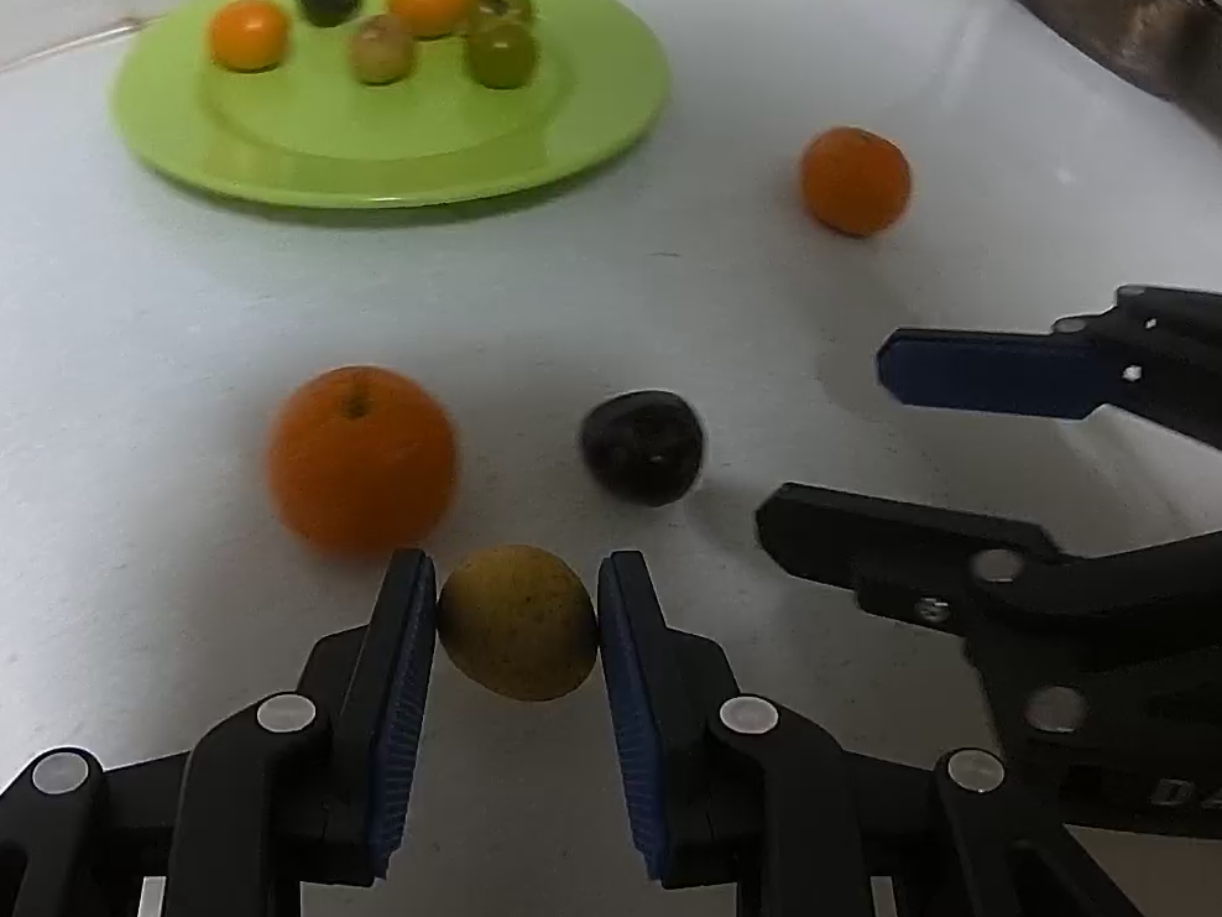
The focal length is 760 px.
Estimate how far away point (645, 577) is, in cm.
11.0
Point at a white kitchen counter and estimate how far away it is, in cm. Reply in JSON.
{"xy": [5, 479], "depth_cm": 16.1}
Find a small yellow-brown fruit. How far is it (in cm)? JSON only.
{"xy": [517, 620], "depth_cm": 11.3}
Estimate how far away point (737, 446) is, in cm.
18.7
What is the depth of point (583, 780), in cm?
13.3
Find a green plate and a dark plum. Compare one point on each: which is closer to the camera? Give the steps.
Green plate: pixel (588, 134), depth: about 24.5 cm
Dark plum: pixel (641, 446), depth: about 15.9 cm
Compare the depths: 15.9 < 24.5
Closer: dark plum
